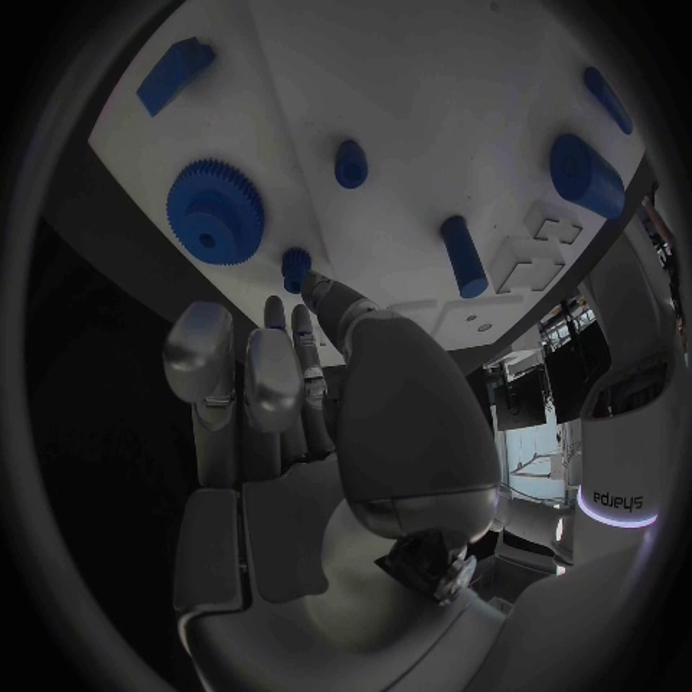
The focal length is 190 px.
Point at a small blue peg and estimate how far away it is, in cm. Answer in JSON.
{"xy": [296, 267], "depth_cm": 12.7}
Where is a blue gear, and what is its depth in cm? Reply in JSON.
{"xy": [214, 209], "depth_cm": 7.8}
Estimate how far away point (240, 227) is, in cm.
9.4
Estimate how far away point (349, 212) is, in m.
0.10
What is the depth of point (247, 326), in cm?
22.6
